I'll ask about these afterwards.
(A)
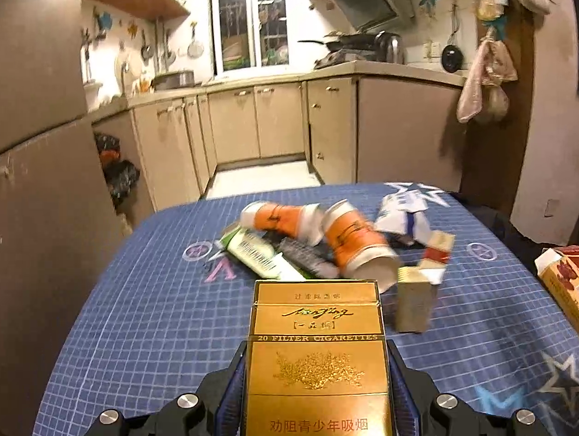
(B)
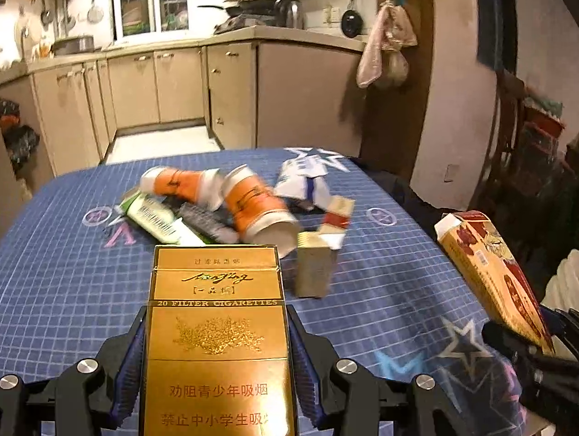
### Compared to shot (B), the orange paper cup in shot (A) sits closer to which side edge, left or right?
Right

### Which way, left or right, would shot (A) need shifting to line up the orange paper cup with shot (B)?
Left

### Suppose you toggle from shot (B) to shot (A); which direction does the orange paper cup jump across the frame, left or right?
Right

